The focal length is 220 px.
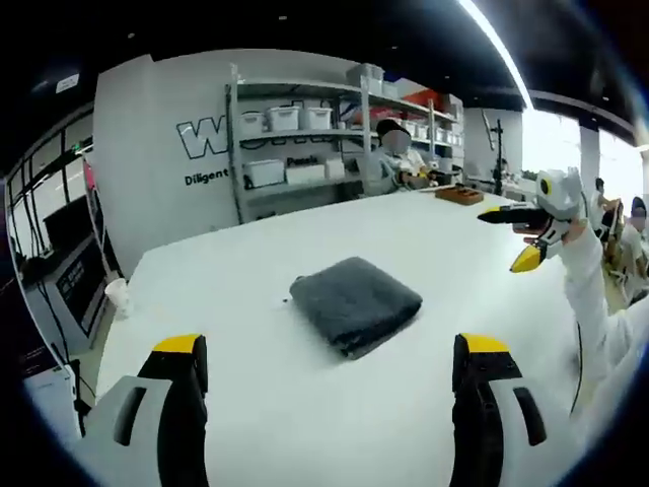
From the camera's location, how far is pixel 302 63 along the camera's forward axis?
7.074 feet

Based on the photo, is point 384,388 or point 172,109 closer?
point 384,388

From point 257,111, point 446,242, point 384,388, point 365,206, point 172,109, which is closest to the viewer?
point 384,388

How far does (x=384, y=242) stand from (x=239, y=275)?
1.464 ft

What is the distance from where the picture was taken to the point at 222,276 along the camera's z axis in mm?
529

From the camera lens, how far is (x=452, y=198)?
1.168 meters

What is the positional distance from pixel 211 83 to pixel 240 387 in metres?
2.796

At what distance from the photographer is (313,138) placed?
2.665 meters

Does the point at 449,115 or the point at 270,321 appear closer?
the point at 270,321

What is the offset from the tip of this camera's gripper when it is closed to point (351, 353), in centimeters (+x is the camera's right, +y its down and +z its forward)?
(3.8, 11.8, 17.2)

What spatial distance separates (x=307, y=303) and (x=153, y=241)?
253.9 cm

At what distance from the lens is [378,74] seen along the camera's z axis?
85.57 inches

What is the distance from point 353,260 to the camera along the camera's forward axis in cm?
46.0

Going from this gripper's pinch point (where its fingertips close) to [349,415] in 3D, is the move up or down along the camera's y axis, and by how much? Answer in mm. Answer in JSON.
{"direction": "down", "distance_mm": 169}

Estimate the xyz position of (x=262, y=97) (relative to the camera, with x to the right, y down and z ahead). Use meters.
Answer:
(-0.794, -1.746, 2.070)

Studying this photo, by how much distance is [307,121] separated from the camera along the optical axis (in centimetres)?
194.6

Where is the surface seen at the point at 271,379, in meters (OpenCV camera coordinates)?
(-0.084, 0.200, 0.262)

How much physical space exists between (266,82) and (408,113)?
9.437 feet

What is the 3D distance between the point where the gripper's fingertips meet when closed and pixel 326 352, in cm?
22.4

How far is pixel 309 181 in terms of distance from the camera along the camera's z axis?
90.33 inches

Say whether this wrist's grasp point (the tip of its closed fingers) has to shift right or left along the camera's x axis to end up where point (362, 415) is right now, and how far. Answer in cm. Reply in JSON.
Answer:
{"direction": "right", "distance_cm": 4.6}

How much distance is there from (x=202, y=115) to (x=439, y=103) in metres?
4.926

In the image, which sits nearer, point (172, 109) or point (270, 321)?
point (270, 321)

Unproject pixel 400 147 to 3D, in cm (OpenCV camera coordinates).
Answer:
(63.2, -84.1, 168.8)

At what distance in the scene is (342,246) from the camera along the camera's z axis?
2.196 feet

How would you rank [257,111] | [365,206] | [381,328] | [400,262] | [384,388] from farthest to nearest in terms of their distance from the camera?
[257,111] → [365,206] → [400,262] → [381,328] → [384,388]

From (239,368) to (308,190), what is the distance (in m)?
2.707
